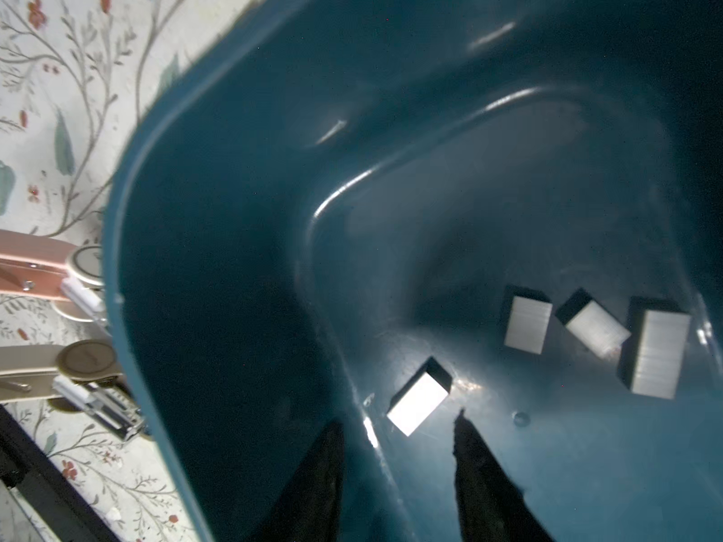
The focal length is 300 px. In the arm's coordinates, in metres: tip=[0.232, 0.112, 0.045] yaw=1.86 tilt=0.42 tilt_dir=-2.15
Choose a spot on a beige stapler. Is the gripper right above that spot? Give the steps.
Beige stapler: at (39, 371)
Spot straight below the gripper: (417, 386)
Gap right in the image ≈ -0.196 m
Gap up in the image ≈ -0.010 m (measured in the arm's xy plane; from this camera angle, the point appears above the landing spot)
Image right, in the arm's axes = (cos(yaw), sin(yaw)) = (cos(1.86), sin(1.86)) = (-0.285, 0.958)
Image up, in the arm's axes = (-sin(yaw), cos(yaw)) = (-0.958, -0.285)
Move = gap right × image right + gap up × image up = -0.196 × (-0.285, 0.958) + (-0.010) × (-0.958, -0.285) = (0.065, -0.185) m
Target = tip + move = (0.232, 0.112) + (0.065, -0.185) = (0.297, -0.073) m
Length of the move = √(0.065² + (-0.185)²) = 0.196 m
Lined up (within 0.02 m)? 0.196 ≥ 0.02, so no
